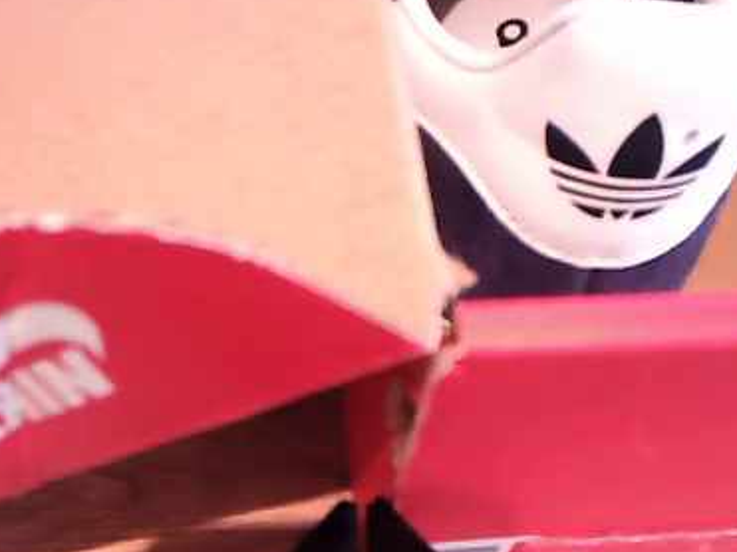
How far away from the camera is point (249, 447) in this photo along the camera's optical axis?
19.8cm

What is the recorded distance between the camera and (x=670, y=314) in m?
0.09

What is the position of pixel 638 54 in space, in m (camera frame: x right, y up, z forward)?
(0.035, 0.029, 0.122)

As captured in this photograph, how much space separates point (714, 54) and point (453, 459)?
0.210 feet

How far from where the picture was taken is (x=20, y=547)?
0.18 metres

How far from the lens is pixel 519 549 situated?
156 mm

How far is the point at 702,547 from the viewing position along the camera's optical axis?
16.9cm

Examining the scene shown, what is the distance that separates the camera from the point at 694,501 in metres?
0.14

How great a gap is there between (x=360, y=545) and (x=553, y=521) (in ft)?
0.14

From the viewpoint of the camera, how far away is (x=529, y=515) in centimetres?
13.7

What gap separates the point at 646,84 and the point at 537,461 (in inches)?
2.07

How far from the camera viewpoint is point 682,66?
0.12m

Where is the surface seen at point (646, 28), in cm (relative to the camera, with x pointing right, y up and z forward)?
(3.6, 3.2, 12.1)

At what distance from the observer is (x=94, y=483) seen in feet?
0.62

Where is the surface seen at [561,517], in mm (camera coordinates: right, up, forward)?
(31, -38, 141)
